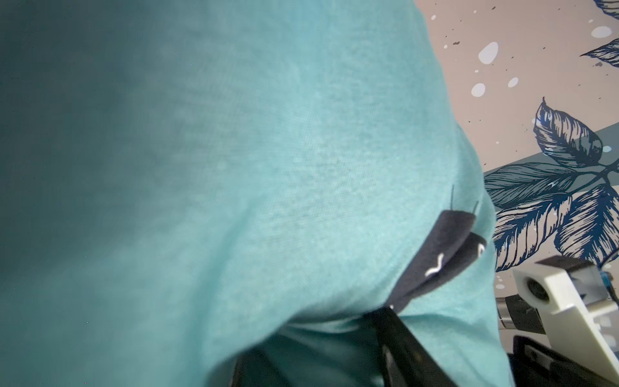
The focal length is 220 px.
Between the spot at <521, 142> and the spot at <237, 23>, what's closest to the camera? The nearer one is the spot at <237, 23>.
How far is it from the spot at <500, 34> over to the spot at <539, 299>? Approximately 44.8 cm.
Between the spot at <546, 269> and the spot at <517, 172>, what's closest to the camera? The spot at <546, 269> is the nearer one.
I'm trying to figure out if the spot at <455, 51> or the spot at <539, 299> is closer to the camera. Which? It looks like the spot at <539, 299> is nearer.
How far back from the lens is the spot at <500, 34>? The camera is 40.7 cm from the spot at <500, 34>.
